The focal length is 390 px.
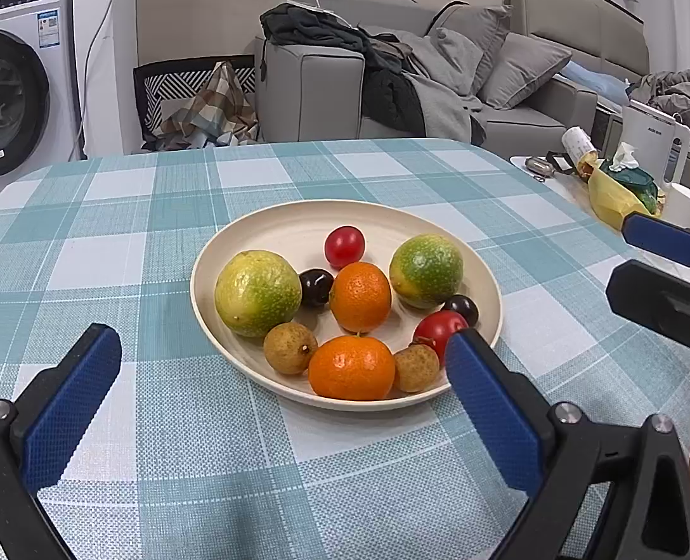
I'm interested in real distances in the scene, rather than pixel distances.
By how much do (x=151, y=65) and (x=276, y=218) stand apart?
1.428m

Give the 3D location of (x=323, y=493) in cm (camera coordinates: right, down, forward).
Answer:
(-0.6, 9.7, 15.6)

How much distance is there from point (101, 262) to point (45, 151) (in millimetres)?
1005

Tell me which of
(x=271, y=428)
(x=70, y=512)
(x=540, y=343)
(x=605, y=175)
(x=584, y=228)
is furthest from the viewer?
(x=605, y=175)

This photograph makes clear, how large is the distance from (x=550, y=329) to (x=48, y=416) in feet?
0.943

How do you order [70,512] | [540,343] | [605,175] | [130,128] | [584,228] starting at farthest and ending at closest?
[130,128] > [605,175] > [584,228] > [540,343] > [70,512]

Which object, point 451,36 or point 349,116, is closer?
point 349,116

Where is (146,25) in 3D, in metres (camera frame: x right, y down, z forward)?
(-0.785, -1.021, 1.180)

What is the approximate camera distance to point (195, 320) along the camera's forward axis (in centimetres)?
22.9

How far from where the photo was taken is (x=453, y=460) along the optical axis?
0.175 meters

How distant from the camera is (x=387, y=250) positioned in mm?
306

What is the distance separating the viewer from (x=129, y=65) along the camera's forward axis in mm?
1090

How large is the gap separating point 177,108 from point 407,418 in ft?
5.281

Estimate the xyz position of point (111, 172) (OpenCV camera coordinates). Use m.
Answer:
(-0.268, -0.118, 0.379)

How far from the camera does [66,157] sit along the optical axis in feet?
3.019

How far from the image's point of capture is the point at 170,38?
1.254 m

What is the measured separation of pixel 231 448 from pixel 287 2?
1188 mm

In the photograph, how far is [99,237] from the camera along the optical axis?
11.03 inches

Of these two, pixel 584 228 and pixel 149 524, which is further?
pixel 584 228

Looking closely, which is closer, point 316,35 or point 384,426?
point 384,426

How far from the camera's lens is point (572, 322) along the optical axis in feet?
0.868

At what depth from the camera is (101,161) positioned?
1.319 ft

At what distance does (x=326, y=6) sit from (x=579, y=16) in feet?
5.568
